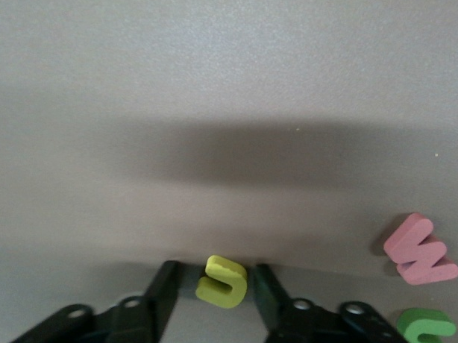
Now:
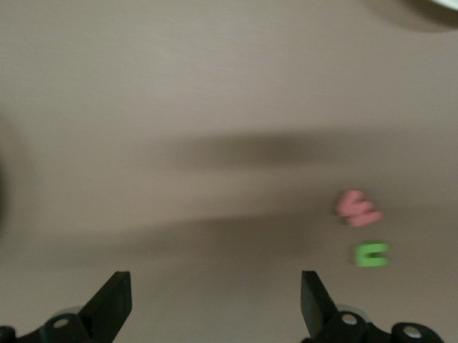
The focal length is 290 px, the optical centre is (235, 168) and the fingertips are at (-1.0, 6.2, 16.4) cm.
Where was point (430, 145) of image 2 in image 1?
out of view
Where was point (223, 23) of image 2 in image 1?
out of view
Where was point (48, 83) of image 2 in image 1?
out of view
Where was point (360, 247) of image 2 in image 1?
[409, 321]
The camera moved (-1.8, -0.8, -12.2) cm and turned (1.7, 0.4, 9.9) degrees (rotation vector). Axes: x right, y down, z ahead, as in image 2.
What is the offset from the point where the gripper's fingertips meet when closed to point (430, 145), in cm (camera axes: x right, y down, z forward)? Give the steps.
Same point in image 1: out of view, so can't triangulate
Estimated depth: about 25.0 cm
Right of the camera: about 17.0 cm
Down from the camera: about -1.9 cm
Offset = (right, down, depth) - fingertips = (17.0, -1.9, 25.0) - (-1.0, 6.2, 16.4) = (18.0, -8.1, 8.6) cm
Would closing now pinch that exact spot? no
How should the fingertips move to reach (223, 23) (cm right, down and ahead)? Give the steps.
Same point in image 1: out of view, so can't triangulate
Estimated depth: about 22.8 cm
Right of the camera = (x - centre x) * depth / focal length = (223 - 235) * 22.8 / 290 = -0.9 cm
Down from the camera = (y - centre y) * depth / focal length = (23 - 168) * 22.8 / 290 = -11.4 cm
Offset = (right, down, depth) - fingertips = (-0.9, -11.4, 22.8) - (-1.0, 6.2, 16.4) = (0.1, -17.6, 6.4) cm
Would closing now pinch that exact spot? no
